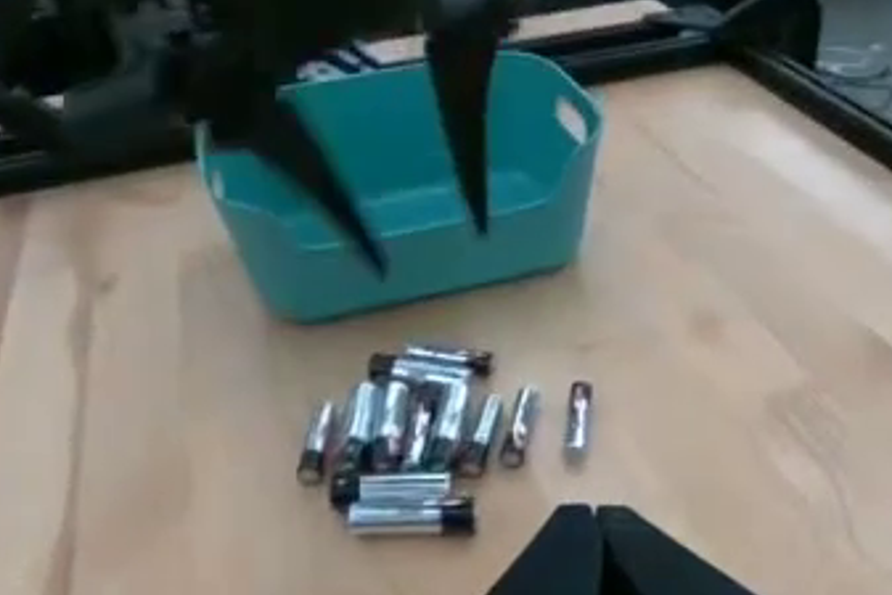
How far must the fingertips go to be at the thin dark cylindrical battery at pixel (522, 419)?
27.0 centimeters.
